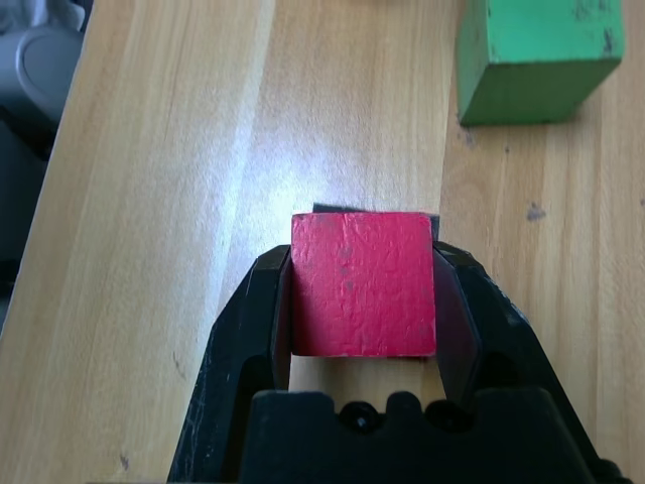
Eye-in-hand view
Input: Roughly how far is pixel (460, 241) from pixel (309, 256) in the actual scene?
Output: Estimated: 65 mm.
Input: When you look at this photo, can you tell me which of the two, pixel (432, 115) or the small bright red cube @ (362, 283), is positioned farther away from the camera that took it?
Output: Pixel (432, 115), I'd say.
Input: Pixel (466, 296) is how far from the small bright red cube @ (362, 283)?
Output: approx 30 mm
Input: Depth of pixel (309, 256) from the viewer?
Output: Close to 116 mm.
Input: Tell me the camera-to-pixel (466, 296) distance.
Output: About 93 mm from the camera.
